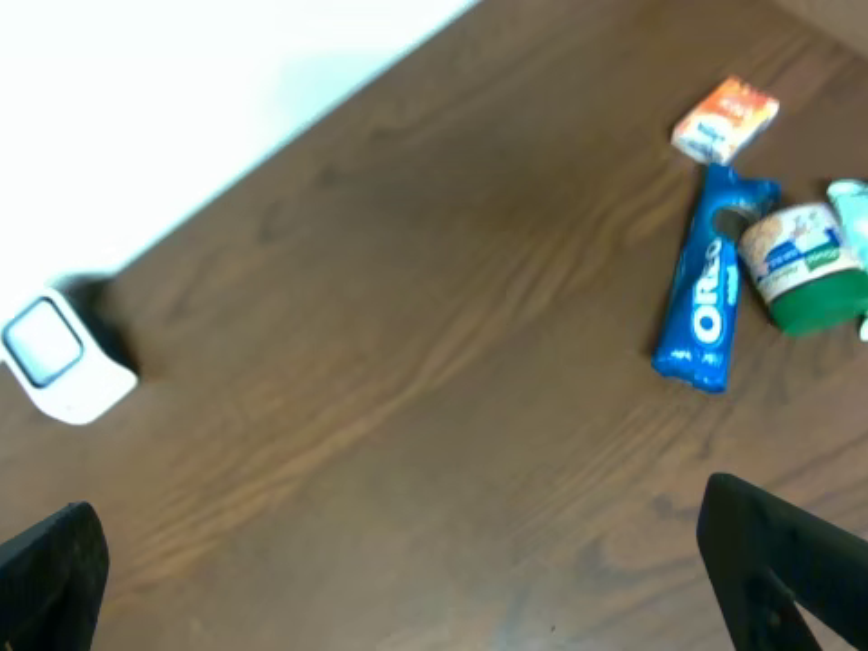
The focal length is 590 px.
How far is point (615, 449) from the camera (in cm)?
48.2
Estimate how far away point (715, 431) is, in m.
0.47
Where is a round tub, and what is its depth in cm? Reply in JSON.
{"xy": [798, 263], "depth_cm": 45.0}
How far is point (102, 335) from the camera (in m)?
0.66
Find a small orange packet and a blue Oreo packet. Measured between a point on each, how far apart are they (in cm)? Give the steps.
Small orange packet: pixel (726, 123), depth ≈ 51.6 cm
Blue Oreo packet: pixel (700, 297), depth ≈ 47.4 cm
Gap across the image ≈ 16.2 cm
Depth gap = 51.6 - 47.4 = 4.2 cm
Straight-line distance = sqrt(gap across the image^2 + depth gap^2) = sqrt(16.2^2 + 4.2^2) = 16.7 cm
